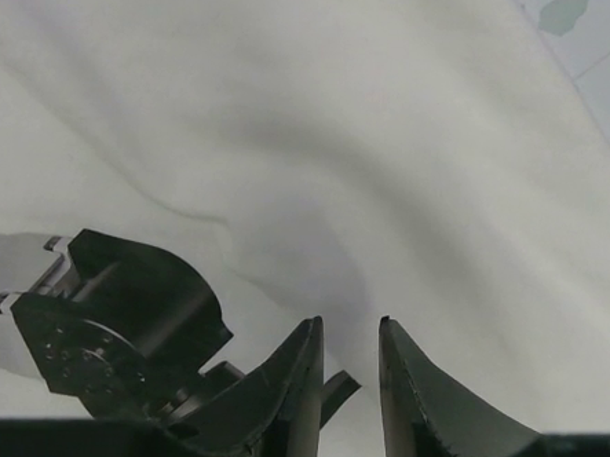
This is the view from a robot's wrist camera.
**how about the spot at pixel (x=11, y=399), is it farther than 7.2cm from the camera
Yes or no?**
yes

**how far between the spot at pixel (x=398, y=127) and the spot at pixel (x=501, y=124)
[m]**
0.031m

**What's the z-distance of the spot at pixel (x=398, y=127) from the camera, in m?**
0.152m

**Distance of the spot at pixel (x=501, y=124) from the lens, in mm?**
154mm

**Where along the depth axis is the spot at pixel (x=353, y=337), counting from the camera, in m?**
0.172m

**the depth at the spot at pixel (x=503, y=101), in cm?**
15.2cm

